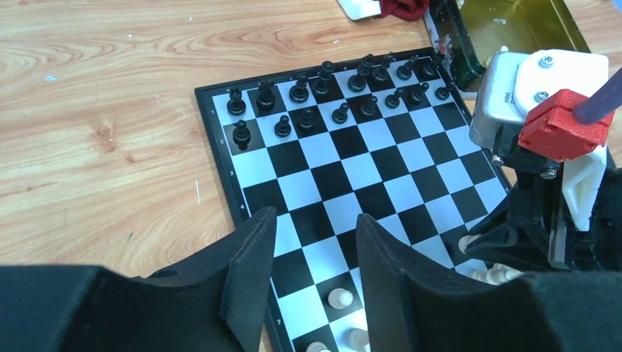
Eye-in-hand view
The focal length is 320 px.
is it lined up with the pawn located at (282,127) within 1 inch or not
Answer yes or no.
no
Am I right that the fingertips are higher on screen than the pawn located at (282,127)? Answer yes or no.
no
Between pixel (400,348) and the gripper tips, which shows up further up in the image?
the gripper tips
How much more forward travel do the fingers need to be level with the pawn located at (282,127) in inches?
~5.5 inches
